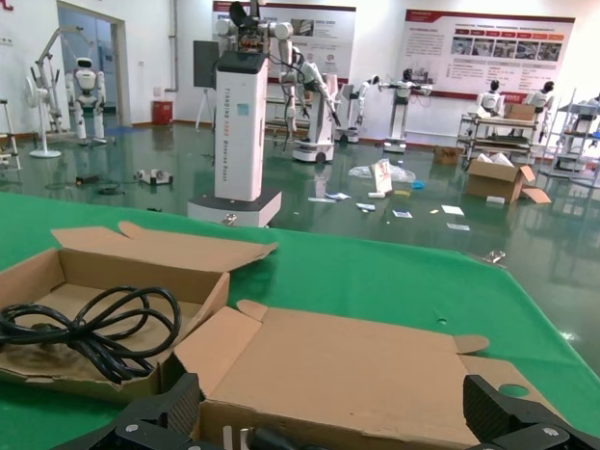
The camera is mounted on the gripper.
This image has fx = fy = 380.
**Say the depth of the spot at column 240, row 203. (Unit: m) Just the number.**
2.61

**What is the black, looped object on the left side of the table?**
It is a coiled black cable lying in an open cardboard box.

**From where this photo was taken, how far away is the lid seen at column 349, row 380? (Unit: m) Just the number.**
0.35

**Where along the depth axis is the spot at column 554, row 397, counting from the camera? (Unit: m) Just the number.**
0.39

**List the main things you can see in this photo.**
There are open cardboard boxes, a black cable, a green table covering, several robots, a white fan, wall posters and scattered items on the floor.

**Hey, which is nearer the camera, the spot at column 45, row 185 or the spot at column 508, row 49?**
spot at column 45, row 185

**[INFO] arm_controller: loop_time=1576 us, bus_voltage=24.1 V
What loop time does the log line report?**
The log line reports a loop time of 1576 us.

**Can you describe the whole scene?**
In the foreground, open cardboard boxes sit on a green-covered table, and dark gripper parts show at the bottom edge. Behind it is a large room with a shiny green floor, where several robots stand around. Posters hang on the white walls, and some papers and packaging lie on the floor.

